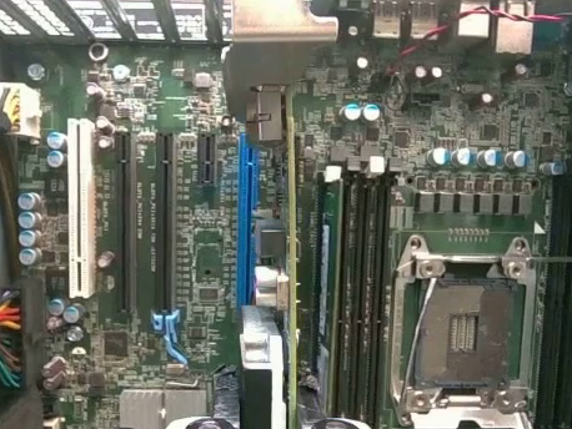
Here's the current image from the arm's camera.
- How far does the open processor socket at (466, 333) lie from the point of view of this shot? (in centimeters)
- The open processor socket at (466, 333) appears at a camera distance of 26.7 centimeters.
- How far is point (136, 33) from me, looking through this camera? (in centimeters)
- The estimated depth of point (136, 33) from the camera is 22.7 centimeters.
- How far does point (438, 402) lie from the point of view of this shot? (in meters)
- In this image, the depth of point (438, 402) is roughly 0.261 meters.
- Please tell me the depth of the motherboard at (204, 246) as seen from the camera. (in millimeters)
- In camera coordinates, the motherboard at (204, 246) has a depth of 248 millimeters.
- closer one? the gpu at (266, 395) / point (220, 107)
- In the comparison between the gpu at (266, 395) and point (220, 107), the closer to the camera is the gpu at (266, 395).
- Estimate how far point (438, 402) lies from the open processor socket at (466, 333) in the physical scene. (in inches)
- The actual distance between the open processor socket at (466, 333) and point (438, 402) is close to 1.5 inches.
